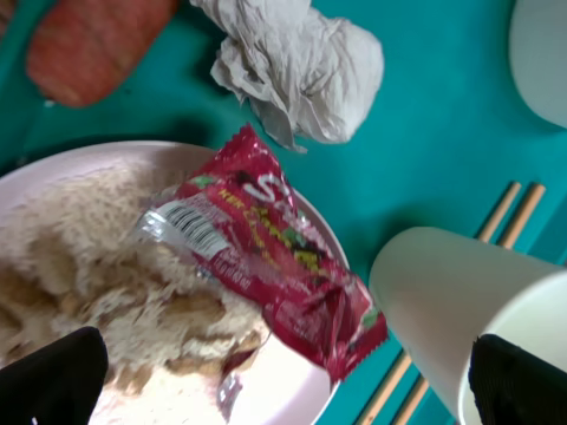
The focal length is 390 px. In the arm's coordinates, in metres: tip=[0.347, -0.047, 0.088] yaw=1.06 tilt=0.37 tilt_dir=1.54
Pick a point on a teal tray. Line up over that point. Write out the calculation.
Teal tray: pixel (451, 139)
Spot straight below the gripper: (222, 231)
Offset right in the picture: about 0.123 m
Offset up in the picture: about 0.039 m
Picture right, in the arm's axes = (cos(yaw), sin(yaw)) = (cos(1.06), sin(1.06)) = (0.489, 0.872)
Picture up, in the arm's axes = (-sin(yaw), cos(yaw)) = (-0.872, 0.489)
Move = offset right * picture right + offset up * picture up = 0.123 * (0.489, 0.872) + 0.039 * (-0.872, 0.489) = (0.026, 0.126) m
Target = tip + move = (0.347, -0.047) + (0.026, 0.126) = (0.373, 0.079) m
Length of the move = sqrt(0.026^2 + 0.126^2) = 0.129 m
Lined up before the move (within 0.02 m)? 0.129 >= 0.02, so no
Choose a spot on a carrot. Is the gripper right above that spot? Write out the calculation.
Carrot: pixel (95, 34)
Spot straight below the gripper: (222, 231)
Offset right in the picture: about -0.041 m
Offset up in the picture: about 0.079 m
Picture right, in the arm's axes = (cos(yaw), sin(yaw)) = (cos(1.06), sin(1.06)) = (0.489, 0.872)
Picture up, in the arm's axes = (-sin(yaw), cos(yaw)) = (-0.872, 0.489)
Move = offset right * picture right + offset up * picture up = -0.041 * (0.489, 0.872) + 0.079 * (-0.872, 0.489) = (-0.089, 0.003) m
Target = tip + move = (0.347, -0.047) + (-0.089, 0.003) = (0.258, -0.044) m
Length of the move = sqrt((-0.089)^2 + 0.003^2) = 0.089 m
Lined up (within 0.02 m)? 0.089 >= 0.02, so no
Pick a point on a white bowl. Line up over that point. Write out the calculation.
White bowl: pixel (284, 397)
Spot straight below the gripper: (222, 231)
Offset right in the picture: about 0.027 m
Offset up in the picture: about -0.094 m
Picture right, in the arm's axes = (cos(yaw), sin(yaw)) = (cos(1.06), sin(1.06)) = (0.489, 0.872)
Picture up, in the arm's axes = (-sin(yaw), cos(yaw)) = (-0.872, 0.489)
Move = offset right * picture right + offset up * picture up = 0.027 * (0.489, 0.872) + (-0.094) * (-0.872, 0.489) = (0.095, -0.022) m
Target = tip + move = (0.347, -0.047) + (0.095, -0.022) = (0.442, -0.069) m
Length of the move = sqrt(0.095^2 + (-0.022)^2) = 0.098 m
Lined up before the move (within 0.02 m)? 0.098 >= 0.02, so no
